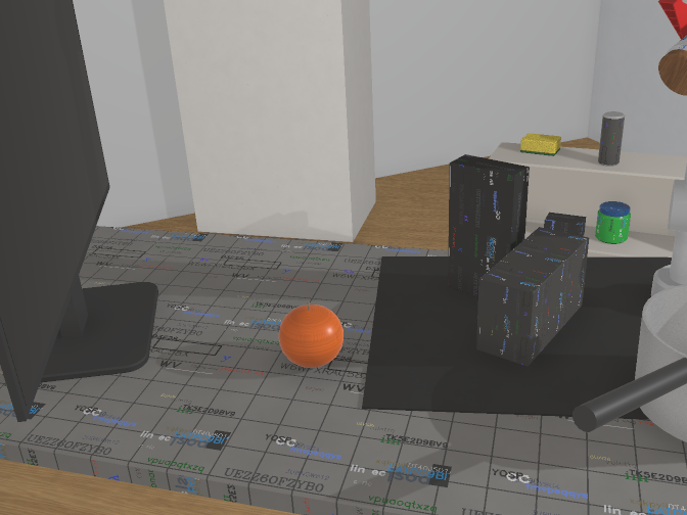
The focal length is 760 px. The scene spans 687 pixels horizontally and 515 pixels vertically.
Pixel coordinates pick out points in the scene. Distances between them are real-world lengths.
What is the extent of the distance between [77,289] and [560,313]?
0.610m

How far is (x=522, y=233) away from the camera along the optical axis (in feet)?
3.216

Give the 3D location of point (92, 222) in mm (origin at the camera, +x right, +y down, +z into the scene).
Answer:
(-357, -50, 1063)

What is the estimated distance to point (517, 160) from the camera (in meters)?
2.113

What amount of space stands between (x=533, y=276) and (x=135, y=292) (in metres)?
0.547

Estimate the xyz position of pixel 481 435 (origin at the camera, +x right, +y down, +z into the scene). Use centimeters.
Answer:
(14.0, 18.2, 78.3)

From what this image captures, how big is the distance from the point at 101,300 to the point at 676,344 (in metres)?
0.734

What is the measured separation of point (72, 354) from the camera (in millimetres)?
933

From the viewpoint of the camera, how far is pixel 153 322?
100.5 cm

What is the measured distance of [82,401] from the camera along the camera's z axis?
862mm

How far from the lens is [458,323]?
38.23 inches

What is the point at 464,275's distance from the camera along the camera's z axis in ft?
3.373

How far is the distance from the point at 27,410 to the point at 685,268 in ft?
2.519

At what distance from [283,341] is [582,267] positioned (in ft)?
1.255

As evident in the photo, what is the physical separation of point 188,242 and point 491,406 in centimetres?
60.9

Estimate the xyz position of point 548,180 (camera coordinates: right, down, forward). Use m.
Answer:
(0.596, -0.225, 2.250)

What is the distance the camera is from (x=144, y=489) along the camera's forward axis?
6.644ft

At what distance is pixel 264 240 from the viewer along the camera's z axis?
1.224 metres
